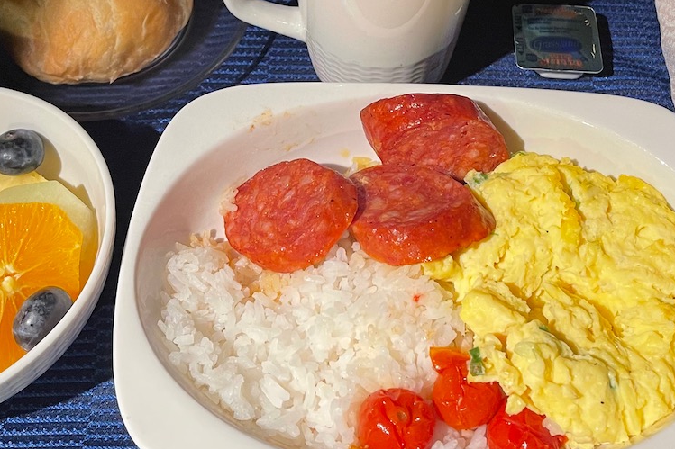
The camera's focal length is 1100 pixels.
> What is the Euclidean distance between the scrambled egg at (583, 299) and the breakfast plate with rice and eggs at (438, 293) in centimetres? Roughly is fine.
5 cm
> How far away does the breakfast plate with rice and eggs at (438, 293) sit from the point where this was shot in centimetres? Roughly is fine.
38 cm
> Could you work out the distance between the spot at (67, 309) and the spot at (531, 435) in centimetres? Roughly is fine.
15 cm
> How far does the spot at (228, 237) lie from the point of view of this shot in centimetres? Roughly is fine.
39 cm
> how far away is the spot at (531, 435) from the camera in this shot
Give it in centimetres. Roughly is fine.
35 cm
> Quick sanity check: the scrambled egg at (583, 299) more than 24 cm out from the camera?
yes
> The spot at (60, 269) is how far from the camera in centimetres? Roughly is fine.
36 cm
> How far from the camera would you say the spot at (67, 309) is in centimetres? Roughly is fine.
35 cm
